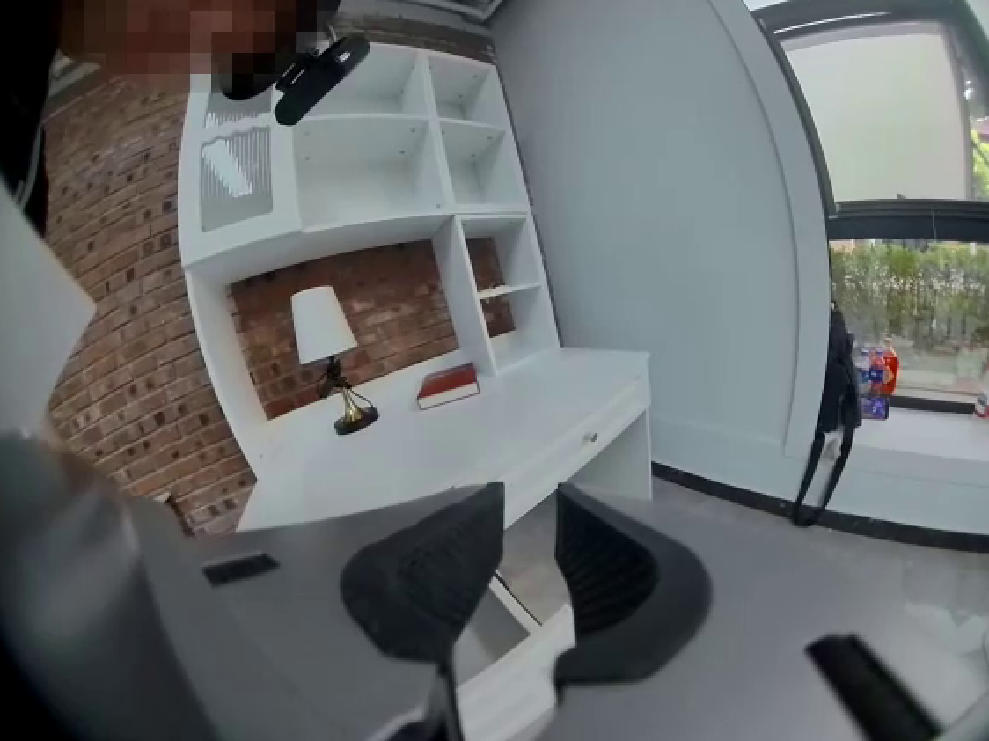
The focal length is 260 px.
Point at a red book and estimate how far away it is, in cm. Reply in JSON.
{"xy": [449, 384], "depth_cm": 74.5}
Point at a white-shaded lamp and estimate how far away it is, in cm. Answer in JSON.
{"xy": [324, 335], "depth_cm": 56.3}
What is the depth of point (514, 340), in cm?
112.7
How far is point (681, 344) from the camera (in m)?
0.917
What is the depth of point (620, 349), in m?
1.129
